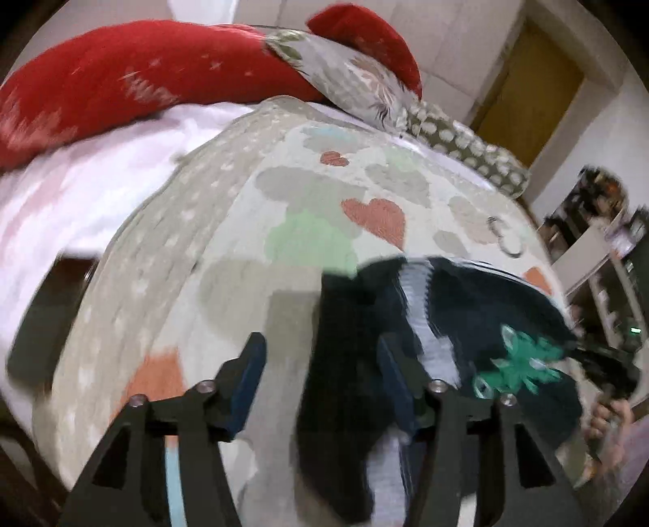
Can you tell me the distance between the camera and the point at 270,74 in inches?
16.30

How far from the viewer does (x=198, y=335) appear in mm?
169

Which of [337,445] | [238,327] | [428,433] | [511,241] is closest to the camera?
[428,433]

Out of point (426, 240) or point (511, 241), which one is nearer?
point (426, 240)

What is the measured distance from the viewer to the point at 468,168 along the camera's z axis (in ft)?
1.828

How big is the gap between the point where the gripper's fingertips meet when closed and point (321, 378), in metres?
0.060

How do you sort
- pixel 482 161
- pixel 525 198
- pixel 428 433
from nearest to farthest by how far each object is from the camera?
pixel 428 433
pixel 482 161
pixel 525 198

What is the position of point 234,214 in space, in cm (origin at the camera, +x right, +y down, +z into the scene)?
(-9.2, -6.1, 24.7)

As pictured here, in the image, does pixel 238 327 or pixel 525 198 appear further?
pixel 525 198

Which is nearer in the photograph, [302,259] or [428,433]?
[428,433]

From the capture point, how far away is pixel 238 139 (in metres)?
0.325

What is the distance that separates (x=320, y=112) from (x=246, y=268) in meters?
0.448

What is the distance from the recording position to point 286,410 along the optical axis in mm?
154

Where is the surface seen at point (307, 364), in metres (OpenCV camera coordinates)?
(-0.011, 0.070, 0.180)

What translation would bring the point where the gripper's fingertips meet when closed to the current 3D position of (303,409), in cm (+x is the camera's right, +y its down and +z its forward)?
(-1.3, 6.3, 2.7)

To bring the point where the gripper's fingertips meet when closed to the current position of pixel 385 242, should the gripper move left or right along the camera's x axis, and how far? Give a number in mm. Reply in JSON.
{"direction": "right", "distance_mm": 74}

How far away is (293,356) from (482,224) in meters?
0.413

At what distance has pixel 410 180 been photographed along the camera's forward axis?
0.391 metres

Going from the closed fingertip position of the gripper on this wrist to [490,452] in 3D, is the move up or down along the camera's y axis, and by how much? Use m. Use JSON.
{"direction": "down", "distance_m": 0.024}

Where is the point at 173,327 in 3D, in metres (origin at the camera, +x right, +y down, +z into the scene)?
(-0.116, 0.043, 0.166)

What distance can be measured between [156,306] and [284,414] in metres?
0.132

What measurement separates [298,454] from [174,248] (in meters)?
0.203

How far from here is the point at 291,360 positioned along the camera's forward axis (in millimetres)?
179

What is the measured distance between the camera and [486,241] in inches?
14.25

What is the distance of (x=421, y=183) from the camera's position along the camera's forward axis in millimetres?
399

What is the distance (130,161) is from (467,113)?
2.230 metres

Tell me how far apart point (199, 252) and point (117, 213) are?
0.425 ft
